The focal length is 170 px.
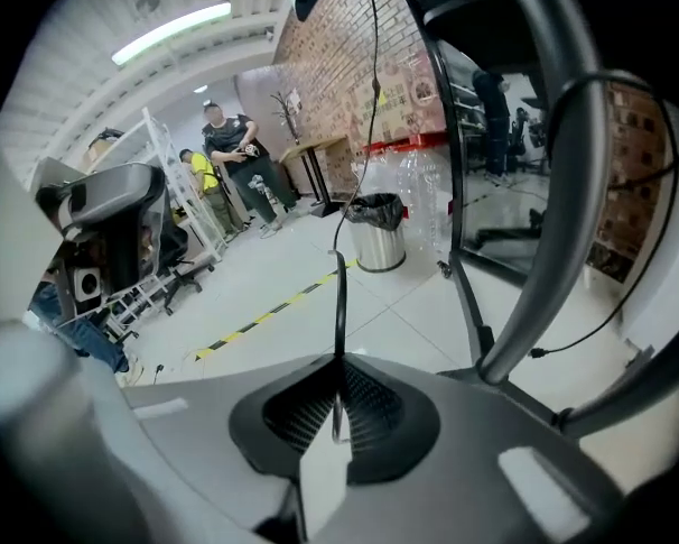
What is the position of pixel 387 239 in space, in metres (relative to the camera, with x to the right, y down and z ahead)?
(0.189, -0.129, 0.650)

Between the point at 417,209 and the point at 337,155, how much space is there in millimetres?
1467

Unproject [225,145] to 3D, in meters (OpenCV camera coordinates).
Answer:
(-1.151, -1.274, 1.288)

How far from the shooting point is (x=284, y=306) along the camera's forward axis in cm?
73.5

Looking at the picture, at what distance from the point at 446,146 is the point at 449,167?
0.117 meters

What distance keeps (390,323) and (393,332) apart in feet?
0.115

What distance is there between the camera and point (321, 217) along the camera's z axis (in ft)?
5.576

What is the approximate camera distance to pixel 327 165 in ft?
6.342

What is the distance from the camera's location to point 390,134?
23.08 inches

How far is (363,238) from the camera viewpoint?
2.229 ft

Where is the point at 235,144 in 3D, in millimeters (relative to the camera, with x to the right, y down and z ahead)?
(-1049, -1286, 1318)

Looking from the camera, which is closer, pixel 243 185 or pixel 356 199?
pixel 356 199

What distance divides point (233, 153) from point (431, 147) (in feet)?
5.765

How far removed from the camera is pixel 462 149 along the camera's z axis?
378mm

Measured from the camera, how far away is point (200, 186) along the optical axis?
5.800ft

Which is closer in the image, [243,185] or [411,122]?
[411,122]

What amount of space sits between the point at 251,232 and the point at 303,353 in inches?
89.62

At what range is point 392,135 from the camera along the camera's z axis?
580mm

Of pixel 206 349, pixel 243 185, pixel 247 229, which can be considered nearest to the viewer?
pixel 206 349

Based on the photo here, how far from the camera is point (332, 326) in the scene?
570 mm

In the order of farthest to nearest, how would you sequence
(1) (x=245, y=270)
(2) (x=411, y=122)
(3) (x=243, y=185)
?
(3) (x=243, y=185)
(1) (x=245, y=270)
(2) (x=411, y=122)

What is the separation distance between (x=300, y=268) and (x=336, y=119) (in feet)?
4.869

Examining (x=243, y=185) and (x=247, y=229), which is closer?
(x=243, y=185)
